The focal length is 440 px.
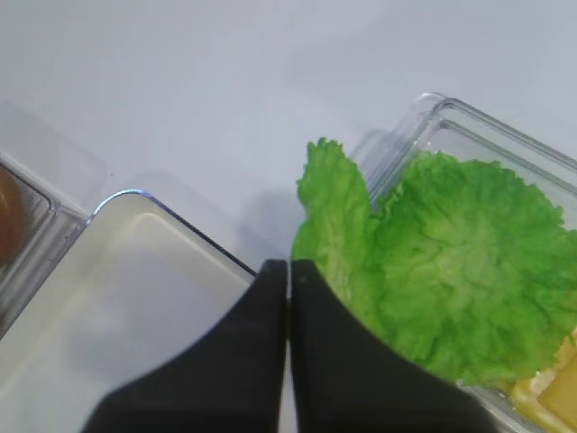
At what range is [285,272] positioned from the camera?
10.7 cm

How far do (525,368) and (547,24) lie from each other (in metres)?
0.224

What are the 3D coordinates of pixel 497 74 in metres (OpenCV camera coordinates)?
(0.138, -0.086, 0.296)

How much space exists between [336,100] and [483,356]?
190 millimetres

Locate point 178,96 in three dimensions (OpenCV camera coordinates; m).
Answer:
(-0.089, -0.085, 0.351)

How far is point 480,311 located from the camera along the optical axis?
230mm

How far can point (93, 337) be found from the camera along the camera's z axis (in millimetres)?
312

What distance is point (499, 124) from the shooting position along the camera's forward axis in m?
0.271

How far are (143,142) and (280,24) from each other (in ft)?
0.465

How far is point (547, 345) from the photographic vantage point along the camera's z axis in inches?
8.53

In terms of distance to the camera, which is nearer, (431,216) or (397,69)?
(431,216)

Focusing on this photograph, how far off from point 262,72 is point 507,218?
0.663 feet

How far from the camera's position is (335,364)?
0.067 metres

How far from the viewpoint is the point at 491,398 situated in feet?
0.726

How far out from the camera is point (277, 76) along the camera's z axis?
33.5cm

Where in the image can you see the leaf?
(334, 225)

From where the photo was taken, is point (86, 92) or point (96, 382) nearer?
point (96, 382)
